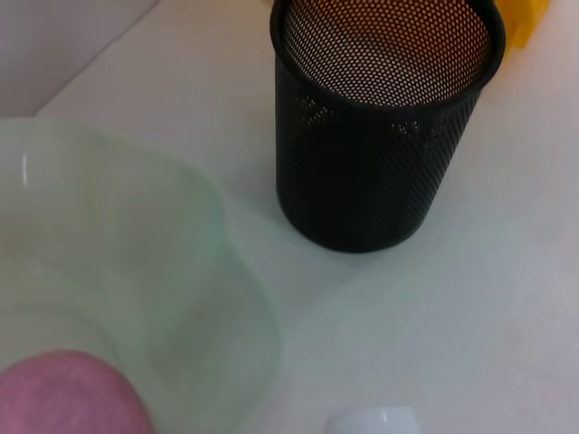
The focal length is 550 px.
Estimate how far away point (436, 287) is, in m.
0.26
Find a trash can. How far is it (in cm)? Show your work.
Position in the image: (353, 172)
Edge pixels: (276, 126), (465, 126)
Apparent span = 465 - 276 = 189 px
Real span ≈ 7.4 cm
Depth = focal length × real span / apparent span = 550 × 7.4 / 189 = 21.5 cm
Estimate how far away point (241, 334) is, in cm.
20.4
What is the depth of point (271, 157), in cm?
29.5
